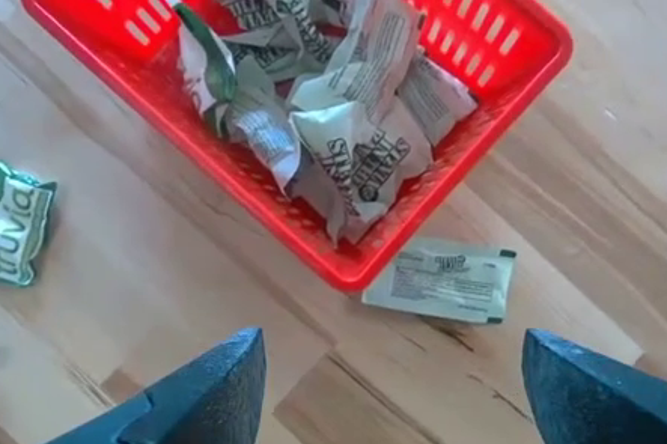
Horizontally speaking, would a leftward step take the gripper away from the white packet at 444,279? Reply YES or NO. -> YES
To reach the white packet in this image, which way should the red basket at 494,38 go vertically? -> down
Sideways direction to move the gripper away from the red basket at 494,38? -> left
